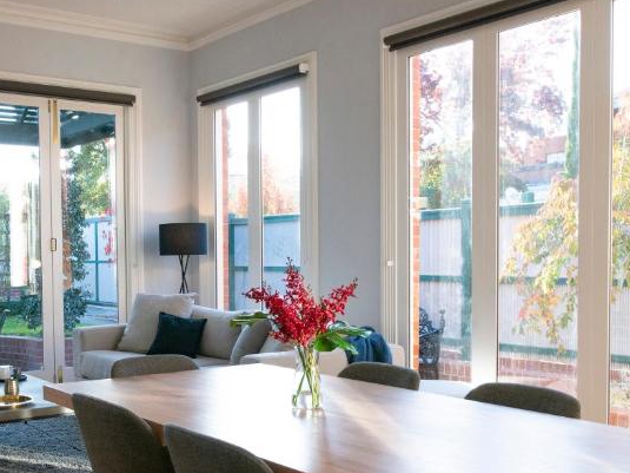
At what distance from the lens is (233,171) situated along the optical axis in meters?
7.00

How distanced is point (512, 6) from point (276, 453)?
11.4 ft

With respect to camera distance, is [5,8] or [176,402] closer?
[176,402]

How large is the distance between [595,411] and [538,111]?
1620 mm

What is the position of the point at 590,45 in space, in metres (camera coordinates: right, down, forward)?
(1.39, -0.96, 4.44)

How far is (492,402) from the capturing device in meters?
2.74

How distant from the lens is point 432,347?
5.21 meters

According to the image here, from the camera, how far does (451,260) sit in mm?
5107

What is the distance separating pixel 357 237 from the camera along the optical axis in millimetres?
5710

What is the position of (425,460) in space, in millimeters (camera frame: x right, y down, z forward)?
(253, 515, 1901)

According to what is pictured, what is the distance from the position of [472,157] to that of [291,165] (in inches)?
69.2

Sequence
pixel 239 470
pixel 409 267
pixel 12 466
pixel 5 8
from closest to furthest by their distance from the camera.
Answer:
pixel 239 470
pixel 12 466
pixel 409 267
pixel 5 8

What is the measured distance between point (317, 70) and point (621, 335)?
2.88 meters

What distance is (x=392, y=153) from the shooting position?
544cm

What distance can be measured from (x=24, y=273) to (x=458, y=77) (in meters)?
3.72

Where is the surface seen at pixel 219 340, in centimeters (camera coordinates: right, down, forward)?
(-69, 75, 592)

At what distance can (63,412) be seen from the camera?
4463mm

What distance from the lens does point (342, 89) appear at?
19.2 feet

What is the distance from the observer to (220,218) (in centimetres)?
713

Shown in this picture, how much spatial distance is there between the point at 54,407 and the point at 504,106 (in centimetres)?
300

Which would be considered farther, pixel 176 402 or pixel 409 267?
pixel 409 267

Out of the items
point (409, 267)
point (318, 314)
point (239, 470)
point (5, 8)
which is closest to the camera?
point (239, 470)

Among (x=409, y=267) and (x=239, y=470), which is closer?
(x=239, y=470)
